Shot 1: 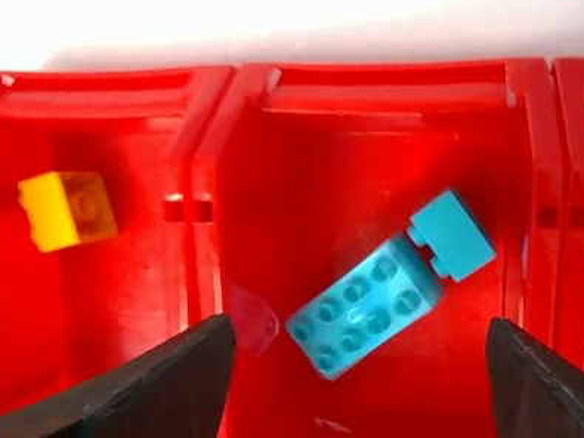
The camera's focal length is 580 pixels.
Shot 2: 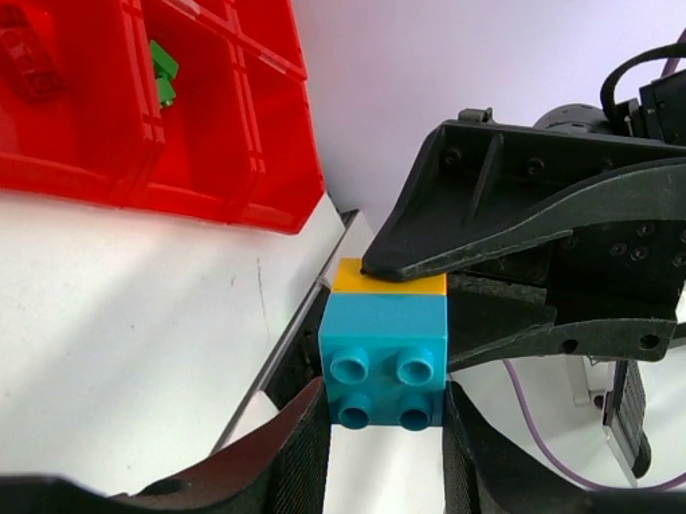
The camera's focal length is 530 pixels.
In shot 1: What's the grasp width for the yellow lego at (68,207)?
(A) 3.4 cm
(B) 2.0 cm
(A)

